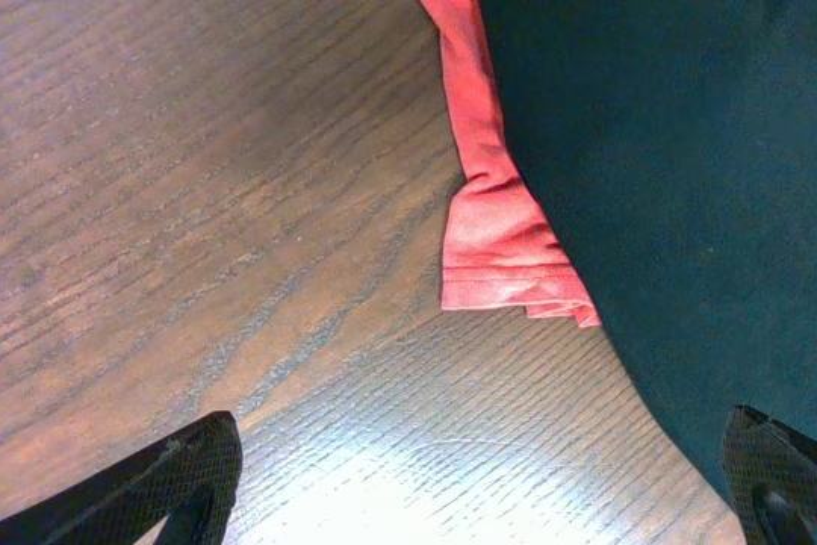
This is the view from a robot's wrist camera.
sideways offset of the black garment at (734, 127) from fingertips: Right 0.125 meters
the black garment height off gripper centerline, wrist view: Up 0.035 meters
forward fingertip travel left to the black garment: 0.176 meters
